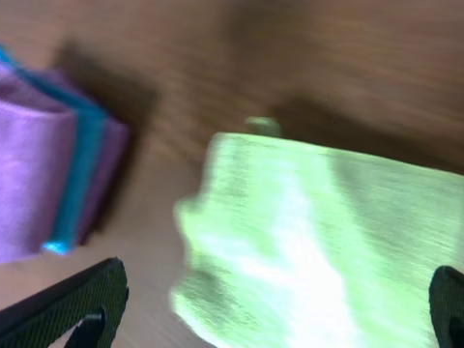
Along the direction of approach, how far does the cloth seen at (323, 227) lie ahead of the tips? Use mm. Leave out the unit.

67

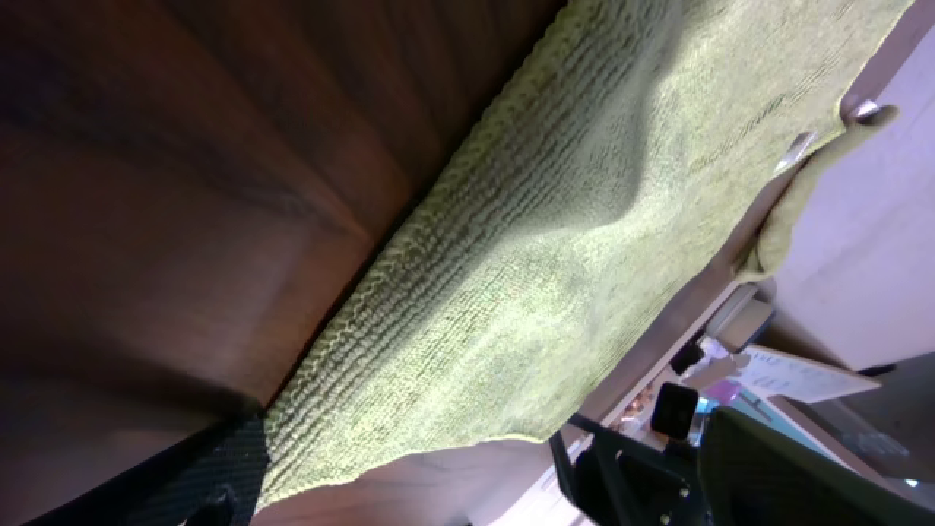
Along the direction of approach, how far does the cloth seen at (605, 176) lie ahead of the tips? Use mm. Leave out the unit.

56

